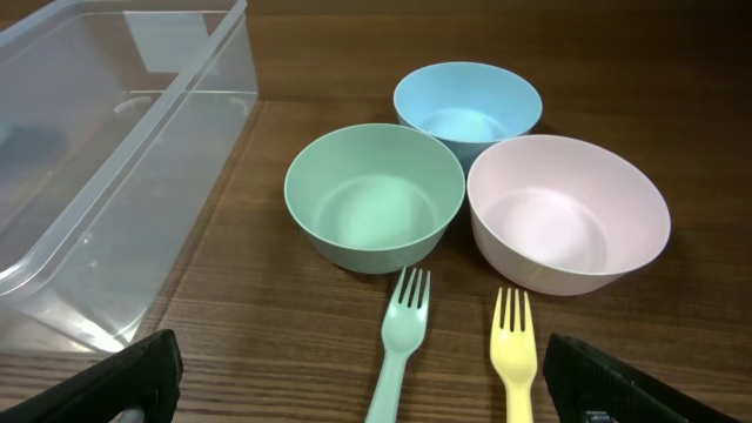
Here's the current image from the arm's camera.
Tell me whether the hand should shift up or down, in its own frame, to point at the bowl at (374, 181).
Down
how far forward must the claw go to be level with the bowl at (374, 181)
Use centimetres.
Approximately 22.4 cm
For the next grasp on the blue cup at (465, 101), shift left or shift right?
Right
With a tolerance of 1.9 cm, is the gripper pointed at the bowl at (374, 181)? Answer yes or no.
No
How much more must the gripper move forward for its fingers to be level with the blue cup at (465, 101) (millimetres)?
Approximately 316 mm
